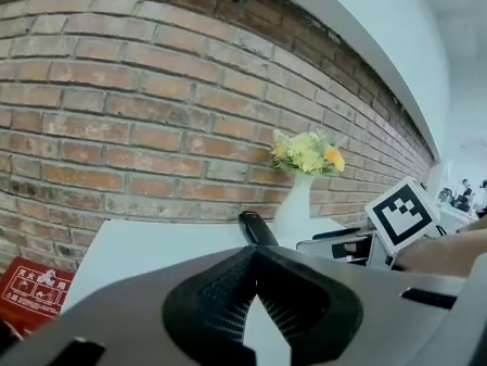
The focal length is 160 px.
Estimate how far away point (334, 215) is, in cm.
69.2
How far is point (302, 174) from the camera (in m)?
0.420
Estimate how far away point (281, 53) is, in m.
0.404
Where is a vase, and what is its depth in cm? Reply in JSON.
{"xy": [291, 221], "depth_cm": 43.2}
